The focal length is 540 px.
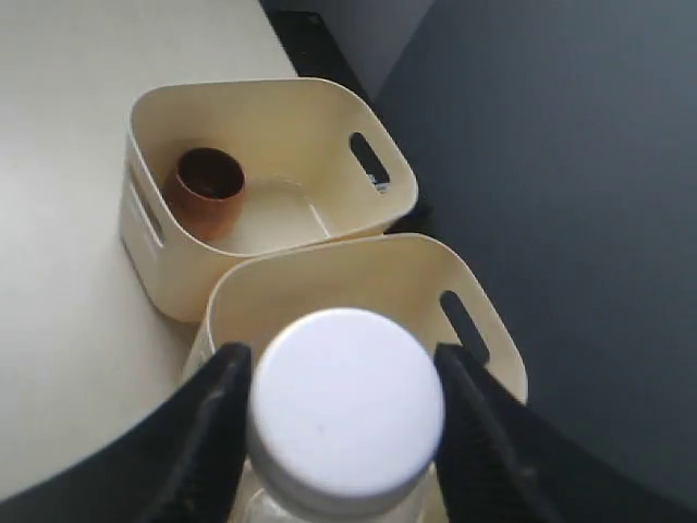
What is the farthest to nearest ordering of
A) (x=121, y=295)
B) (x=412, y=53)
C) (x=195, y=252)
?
1. (x=412, y=53)
2. (x=121, y=295)
3. (x=195, y=252)

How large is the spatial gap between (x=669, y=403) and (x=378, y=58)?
83.5 cm

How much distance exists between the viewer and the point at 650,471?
0.72 meters

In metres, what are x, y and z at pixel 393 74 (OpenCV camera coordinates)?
(0.096, -0.336, 1.110)

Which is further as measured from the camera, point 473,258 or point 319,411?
point 473,258

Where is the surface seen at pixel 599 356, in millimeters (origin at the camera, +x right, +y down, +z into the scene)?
(357, 168, 765)

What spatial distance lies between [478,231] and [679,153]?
34.2 cm

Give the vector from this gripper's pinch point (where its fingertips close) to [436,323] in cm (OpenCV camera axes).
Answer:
(8.7, 5.1, 40.2)

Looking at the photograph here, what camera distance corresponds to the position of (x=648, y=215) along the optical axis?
0.69 meters

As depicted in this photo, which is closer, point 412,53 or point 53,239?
point 53,239

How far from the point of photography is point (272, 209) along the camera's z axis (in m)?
0.60

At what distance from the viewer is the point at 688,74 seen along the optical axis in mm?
640

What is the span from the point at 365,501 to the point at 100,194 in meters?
0.51

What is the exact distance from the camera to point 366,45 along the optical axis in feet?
3.89

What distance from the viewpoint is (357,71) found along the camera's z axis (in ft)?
4.01

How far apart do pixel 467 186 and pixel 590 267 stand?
0.876ft

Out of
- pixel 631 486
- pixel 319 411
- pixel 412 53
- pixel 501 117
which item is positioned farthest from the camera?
pixel 412 53

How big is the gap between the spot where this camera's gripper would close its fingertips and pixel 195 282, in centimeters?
32.8

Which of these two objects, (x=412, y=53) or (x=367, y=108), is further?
(x=412, y=53)

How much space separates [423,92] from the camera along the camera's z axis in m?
1.04

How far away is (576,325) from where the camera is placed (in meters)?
0.79

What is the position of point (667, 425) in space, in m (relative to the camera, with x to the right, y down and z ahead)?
(0.413, 0.242, 0.699)

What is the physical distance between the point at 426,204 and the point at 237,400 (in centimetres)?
94.6

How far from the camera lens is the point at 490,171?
2.972ft

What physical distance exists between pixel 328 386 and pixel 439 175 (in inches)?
37.09

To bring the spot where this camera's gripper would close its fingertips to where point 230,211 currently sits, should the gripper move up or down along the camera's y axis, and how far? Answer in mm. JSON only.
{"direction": "up", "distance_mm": 57}

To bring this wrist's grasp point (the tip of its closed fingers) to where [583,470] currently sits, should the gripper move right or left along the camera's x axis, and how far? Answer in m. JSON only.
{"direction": "right", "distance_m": 0.032}
